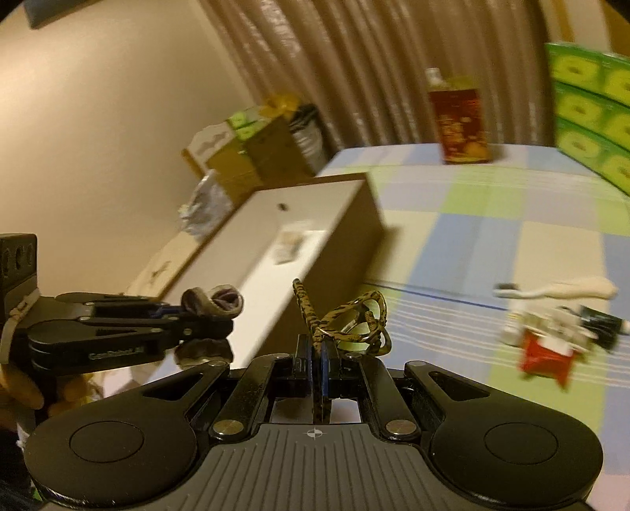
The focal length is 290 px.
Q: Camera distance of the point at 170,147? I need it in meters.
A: 1.506m.
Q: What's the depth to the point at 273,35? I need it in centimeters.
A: 132.9cm.
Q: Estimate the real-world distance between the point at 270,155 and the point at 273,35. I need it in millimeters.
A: 882mm.
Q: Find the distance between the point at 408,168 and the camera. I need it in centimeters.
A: 59.4cm.
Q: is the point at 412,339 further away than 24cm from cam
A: Yes.
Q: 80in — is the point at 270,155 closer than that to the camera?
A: Yes.
